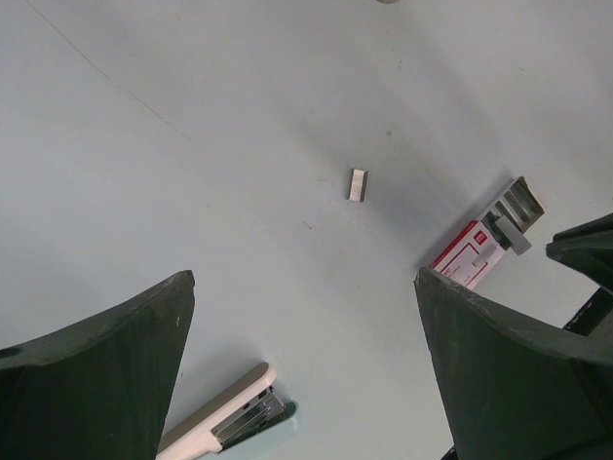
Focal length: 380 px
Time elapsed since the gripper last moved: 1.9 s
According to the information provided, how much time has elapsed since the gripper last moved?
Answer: The gripper last moved 1.9 seconds ago.
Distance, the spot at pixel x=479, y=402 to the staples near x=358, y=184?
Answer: 9.4 inches
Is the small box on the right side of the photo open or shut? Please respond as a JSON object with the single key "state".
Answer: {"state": "open"}
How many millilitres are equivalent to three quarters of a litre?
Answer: 750 millilitres
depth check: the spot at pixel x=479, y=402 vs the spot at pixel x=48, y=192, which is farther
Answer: the spot at pixel x=48, y=192
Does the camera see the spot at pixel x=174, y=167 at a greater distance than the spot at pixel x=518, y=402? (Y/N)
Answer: Y
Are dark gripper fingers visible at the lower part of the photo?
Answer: Yes, dark gripper fingers are visible at the lower left and lower right.
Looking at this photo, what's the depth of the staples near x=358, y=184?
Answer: 12.6 inches
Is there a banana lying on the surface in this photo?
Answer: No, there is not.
